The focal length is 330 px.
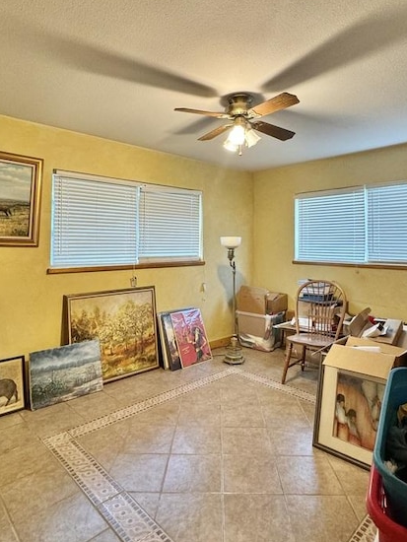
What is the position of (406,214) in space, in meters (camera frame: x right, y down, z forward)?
(2.14, -0.62, 3.34)

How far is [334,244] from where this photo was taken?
13.0ft

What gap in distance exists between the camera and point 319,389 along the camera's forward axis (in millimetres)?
2330

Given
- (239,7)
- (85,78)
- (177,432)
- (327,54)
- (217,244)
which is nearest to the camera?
(239,7)

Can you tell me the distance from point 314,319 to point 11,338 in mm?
2956

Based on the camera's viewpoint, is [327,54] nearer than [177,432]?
Yes

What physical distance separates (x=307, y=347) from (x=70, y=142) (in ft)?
9.90

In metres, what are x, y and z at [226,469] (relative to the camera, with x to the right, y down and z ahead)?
(0.14, 1.18, 2.13)

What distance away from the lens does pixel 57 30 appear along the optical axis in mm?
1487

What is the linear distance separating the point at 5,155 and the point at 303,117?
2507 millimetres

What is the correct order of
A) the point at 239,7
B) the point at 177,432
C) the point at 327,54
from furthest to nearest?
1. the point at 177,432
2. the point at 327,54
3. the point at 239,7

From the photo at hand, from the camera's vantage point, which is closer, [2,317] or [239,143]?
[239,143]

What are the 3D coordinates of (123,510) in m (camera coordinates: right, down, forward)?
(-0.40, 1.21, 1.84)

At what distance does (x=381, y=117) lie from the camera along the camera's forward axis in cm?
252

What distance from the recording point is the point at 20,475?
2115 mm

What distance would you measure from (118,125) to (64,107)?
0.50 meters

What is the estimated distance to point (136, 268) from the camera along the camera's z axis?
3.64m

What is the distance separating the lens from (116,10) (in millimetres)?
1342

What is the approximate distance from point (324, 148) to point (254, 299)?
2063 mm

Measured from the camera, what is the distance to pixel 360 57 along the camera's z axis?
66.1 inches

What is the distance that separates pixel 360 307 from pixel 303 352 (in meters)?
0.85

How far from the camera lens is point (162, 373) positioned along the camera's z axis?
3.61 m

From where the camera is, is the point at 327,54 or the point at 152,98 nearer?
the point at 327,54
